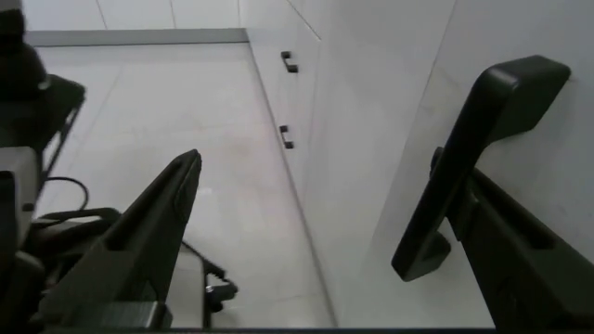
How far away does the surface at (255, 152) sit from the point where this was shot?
Depth: 43.6 inches.
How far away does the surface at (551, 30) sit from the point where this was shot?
Depth: 5.5 inches.
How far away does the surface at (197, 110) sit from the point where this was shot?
Depth: 52.4 inches.
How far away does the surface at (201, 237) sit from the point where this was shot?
Depth: 33.7 inches.
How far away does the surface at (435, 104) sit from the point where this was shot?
Depth: 9.2 inches.
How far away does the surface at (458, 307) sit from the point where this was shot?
Depth: 9.0 inches.
